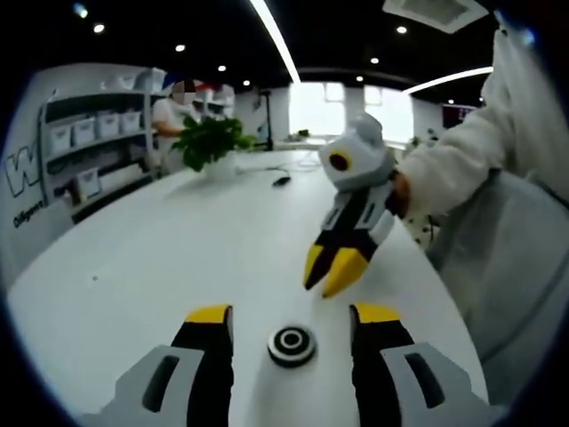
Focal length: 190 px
sensor-to-plant seen at <209, 140> distance: 0.640 m
spatial distance the point at <436, 181> to the plant seen at <209, 140>: 0.718 m
the point at <436, 181> depth value: 0.206 m
how much farther the point at <284, 83> is than the point at <438, 239>: 4.169 m
the point at <294, 141>/the point at <284, 163> closer to camera: the point at <284, 163>
the point at <404, 77> distance from lens: 3.159 m
depth at the point at <338, 346>: 0.148 m
3D distance between the point at <438, 239> and the point at <338, 346>: 0.256 m
